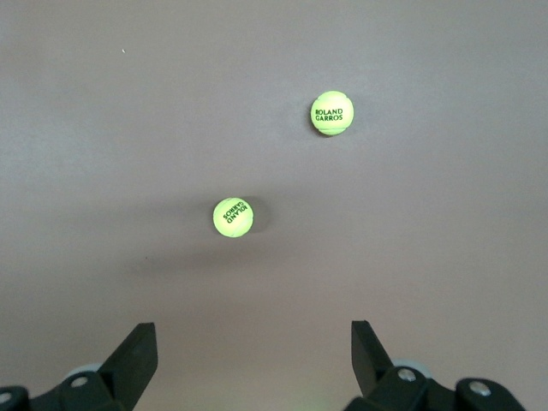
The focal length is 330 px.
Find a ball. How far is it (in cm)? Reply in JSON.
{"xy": [331, 113], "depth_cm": 51.1}
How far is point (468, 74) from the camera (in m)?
0.558
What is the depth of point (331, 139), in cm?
57.9
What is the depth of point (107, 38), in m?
0.549
